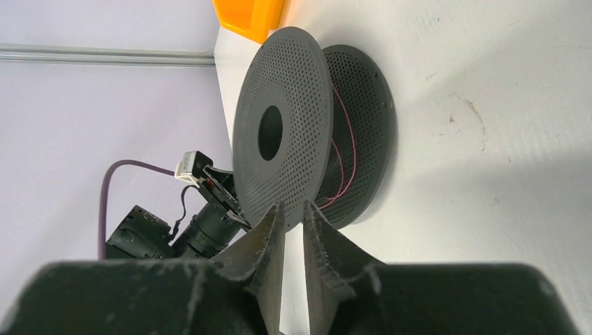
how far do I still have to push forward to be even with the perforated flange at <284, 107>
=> about 138 millimeters
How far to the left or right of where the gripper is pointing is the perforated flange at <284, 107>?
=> 6 millimeters left
